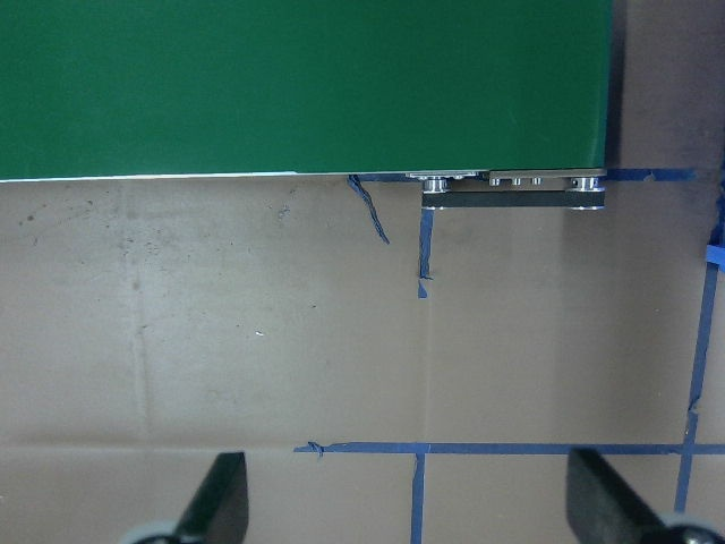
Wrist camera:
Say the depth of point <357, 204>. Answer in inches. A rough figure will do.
~17 in
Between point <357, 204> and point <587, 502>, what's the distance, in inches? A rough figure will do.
~13 in
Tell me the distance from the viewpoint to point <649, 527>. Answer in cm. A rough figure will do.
~11 cm
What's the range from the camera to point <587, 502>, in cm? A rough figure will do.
~13 cm
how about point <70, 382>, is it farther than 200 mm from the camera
Yes
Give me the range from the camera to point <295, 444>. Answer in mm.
~471 mm
